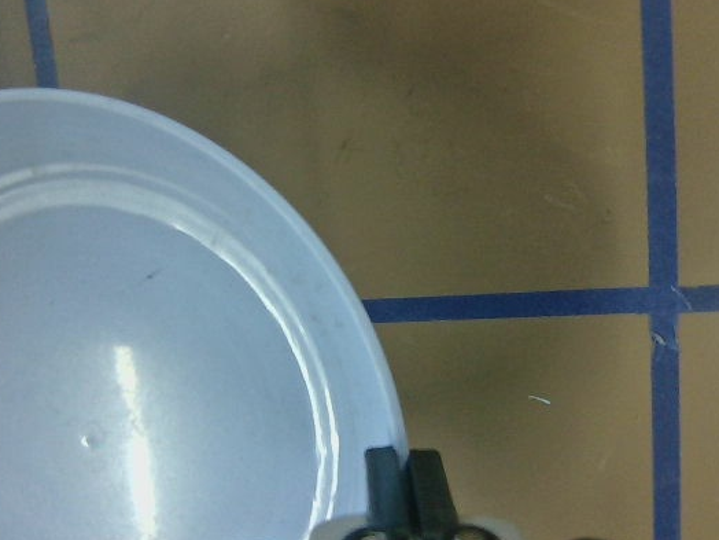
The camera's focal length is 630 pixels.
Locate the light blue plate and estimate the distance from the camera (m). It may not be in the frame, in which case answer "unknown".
(120, 382), 0.19m
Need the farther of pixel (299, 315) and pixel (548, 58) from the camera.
pixel (548, 58)
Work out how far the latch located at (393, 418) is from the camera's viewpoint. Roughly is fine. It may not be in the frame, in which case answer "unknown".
unknown
